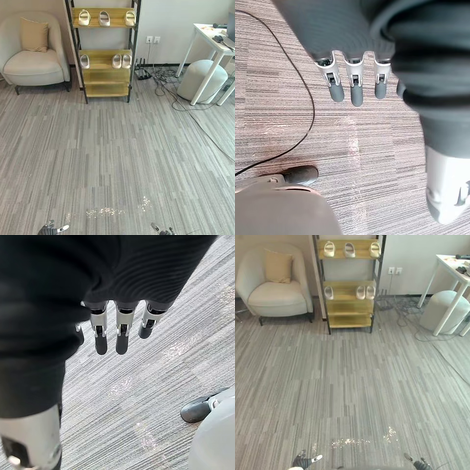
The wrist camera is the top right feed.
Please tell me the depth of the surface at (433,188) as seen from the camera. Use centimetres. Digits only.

6.9

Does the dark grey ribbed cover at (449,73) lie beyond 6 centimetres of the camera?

No.

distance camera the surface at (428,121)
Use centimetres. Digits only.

5.9

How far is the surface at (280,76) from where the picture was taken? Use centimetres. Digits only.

56.8

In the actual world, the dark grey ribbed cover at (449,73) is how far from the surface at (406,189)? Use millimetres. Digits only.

706

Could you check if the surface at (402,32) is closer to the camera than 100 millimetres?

Yes.

